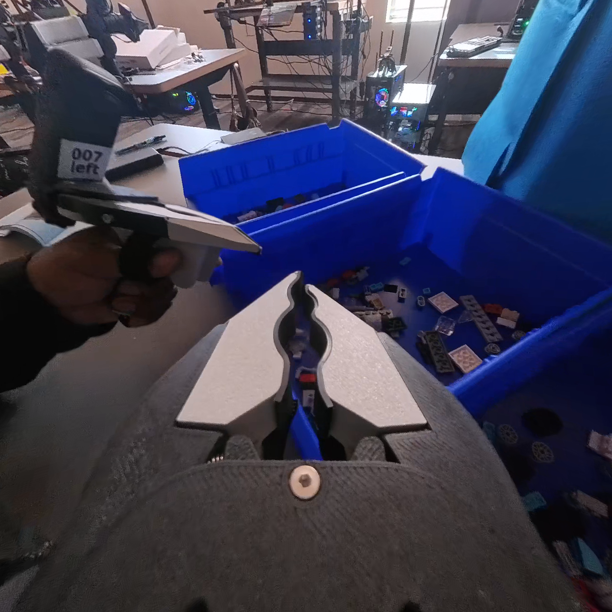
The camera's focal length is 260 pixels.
The distance from the camera to the surface at (220, 320) comes out to 31.9 cm.
The surface at (198, 403) lies at roughly 6.9 cm from the camera.
The camera is separated from the surface at (416, 606) by 3.8 cm.
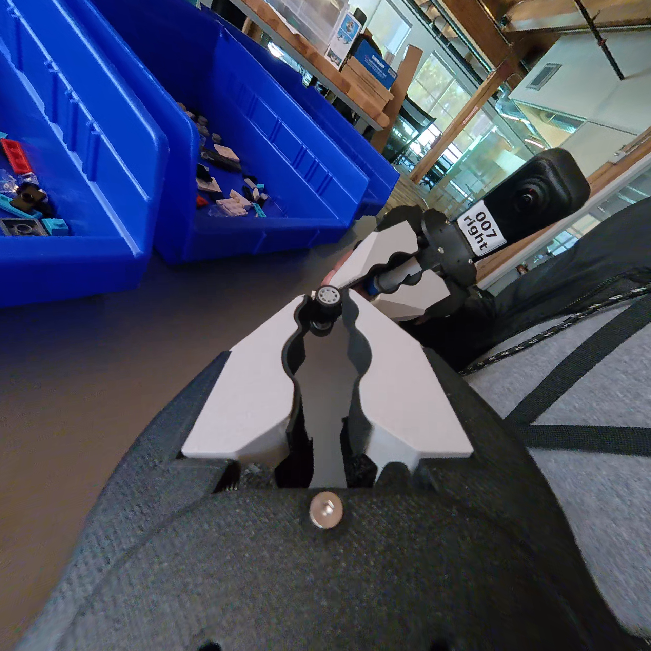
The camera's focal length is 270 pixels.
The distance from the camera to the surface at (345, 645) comes out to 3.7 cm.
The surface at (13, 327) lies at roughly 13.0 cm from the camera.
The camera is separated from the surface at (356, 410) by 7.5 cm.
